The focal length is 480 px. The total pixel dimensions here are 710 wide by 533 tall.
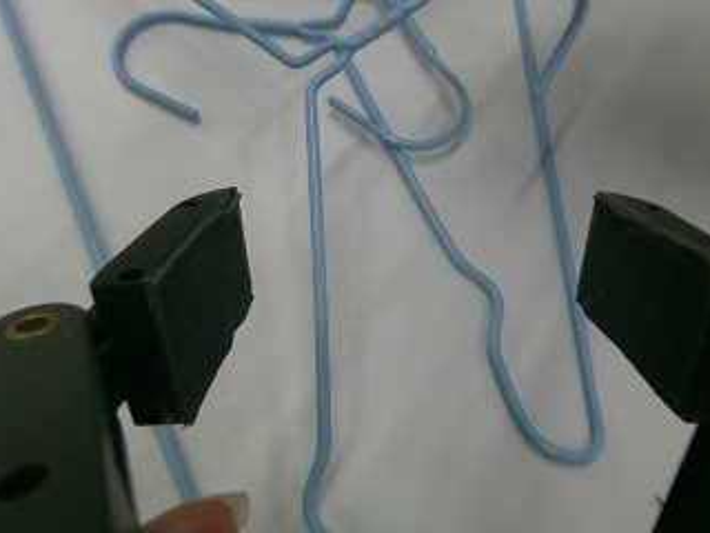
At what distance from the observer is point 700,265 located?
0.074 m

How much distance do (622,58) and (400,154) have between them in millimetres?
137

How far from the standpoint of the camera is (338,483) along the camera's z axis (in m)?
0.166

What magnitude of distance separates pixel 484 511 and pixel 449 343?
0.199 ft

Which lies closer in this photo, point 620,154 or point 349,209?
point 349,209

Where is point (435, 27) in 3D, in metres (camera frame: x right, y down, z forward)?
(0.041, -0.121, 0.239)

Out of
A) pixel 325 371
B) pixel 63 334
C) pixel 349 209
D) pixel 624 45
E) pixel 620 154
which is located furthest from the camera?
pixel 624 45

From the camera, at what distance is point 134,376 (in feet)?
0.256

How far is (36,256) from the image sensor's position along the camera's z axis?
7.30 inches

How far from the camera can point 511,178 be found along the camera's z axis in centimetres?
21.3

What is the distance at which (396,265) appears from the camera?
7.66 inches

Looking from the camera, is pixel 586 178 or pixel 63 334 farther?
pixel 586 178

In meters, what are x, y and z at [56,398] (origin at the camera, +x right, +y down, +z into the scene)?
(-0.036, 0.016, 0.060)

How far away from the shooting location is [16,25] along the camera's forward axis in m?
0.219

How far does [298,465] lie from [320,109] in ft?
0.484

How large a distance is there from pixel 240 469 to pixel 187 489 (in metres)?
0.018

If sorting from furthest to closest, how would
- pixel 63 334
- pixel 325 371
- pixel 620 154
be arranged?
pixel 620 154
pixel 325 371
pixel 63 334

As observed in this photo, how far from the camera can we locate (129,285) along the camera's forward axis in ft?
0.237

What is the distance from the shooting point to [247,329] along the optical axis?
0.182 meters

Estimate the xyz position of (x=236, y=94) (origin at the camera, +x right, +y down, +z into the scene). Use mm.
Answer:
(-52, -76, 216)

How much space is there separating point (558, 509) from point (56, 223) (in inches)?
8.47

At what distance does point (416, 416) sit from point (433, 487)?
25mm

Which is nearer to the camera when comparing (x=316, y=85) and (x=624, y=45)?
(x=316, y=85)
